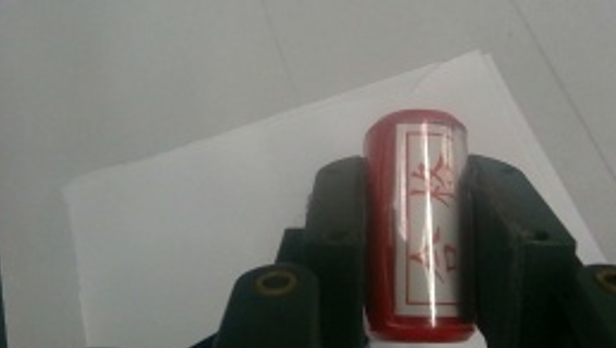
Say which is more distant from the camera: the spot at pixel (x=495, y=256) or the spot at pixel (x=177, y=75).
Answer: The spot at pixel (x=177, y=75).
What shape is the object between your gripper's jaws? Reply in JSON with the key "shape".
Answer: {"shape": "cylinder"}
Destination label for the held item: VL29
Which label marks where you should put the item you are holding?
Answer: Label VL29
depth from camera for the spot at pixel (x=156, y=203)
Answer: Around 0.176 metres.
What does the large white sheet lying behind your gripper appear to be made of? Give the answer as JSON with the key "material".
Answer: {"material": "paper"}
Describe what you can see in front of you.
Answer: A small red object with a white label bearing red characters is held upright between two dark gripper jaws. Behind it, white paper lies on a pale grey surface with faint lines running across it.
